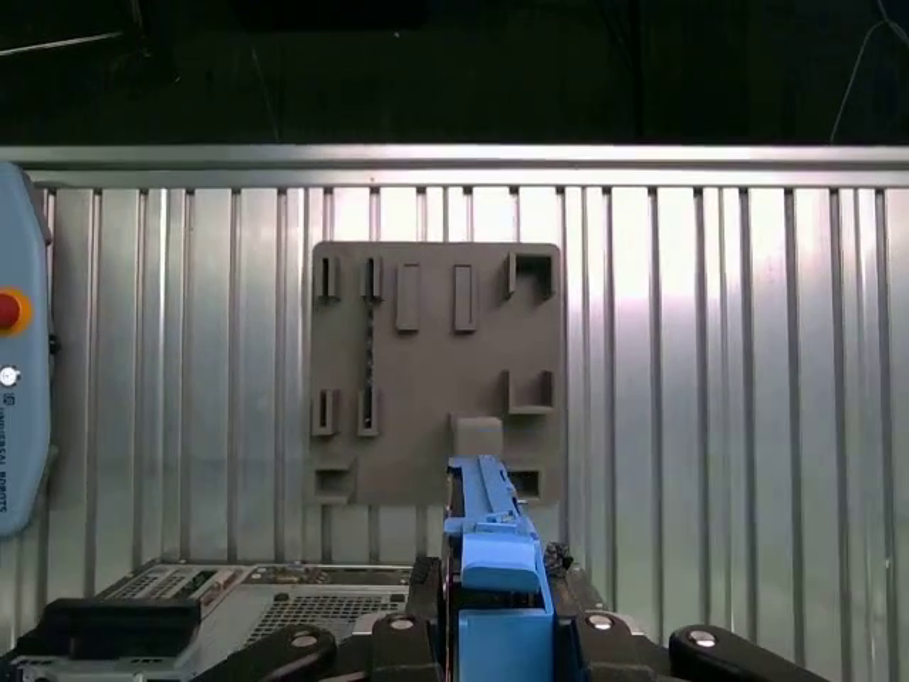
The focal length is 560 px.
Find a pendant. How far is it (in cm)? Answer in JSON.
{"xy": [16, 357], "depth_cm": 42.7}
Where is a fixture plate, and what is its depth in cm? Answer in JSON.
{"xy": [433, 368], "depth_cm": 46.3}
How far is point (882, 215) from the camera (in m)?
0.482
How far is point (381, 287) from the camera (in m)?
0.455
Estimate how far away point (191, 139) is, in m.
1.302
